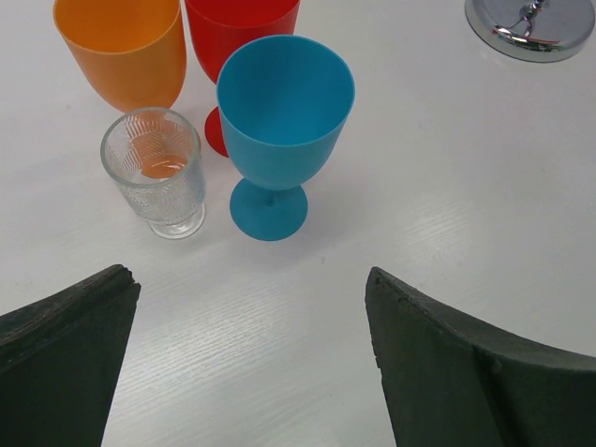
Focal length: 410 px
Prompt: In the camera image, with column numbers increasing leftward, does the orange cup seen at (122, 32) have a larger or smaller column number than the gripper?
Response: larger

Prompt: When passing the orange cup seen at (122, 32) over to the blue goblet seen at (284, 81), does the object travel leftward in the photo?
Response: no

